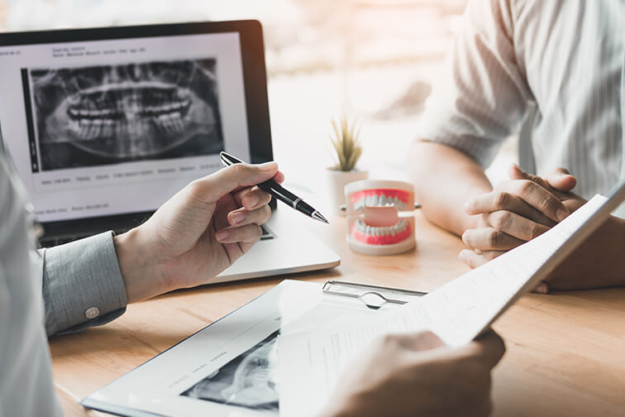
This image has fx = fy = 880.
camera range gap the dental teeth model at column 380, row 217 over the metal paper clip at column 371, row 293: 154 mm
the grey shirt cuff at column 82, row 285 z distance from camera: 854 mm
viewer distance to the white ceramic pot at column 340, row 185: 1162 mm
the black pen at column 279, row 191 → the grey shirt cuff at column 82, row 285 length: 212 mm
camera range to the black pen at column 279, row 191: 887 mm
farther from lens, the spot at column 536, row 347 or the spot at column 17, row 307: the spot at column 536, row 347
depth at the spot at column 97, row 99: 1101 mm
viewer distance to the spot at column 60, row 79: 1084 mm
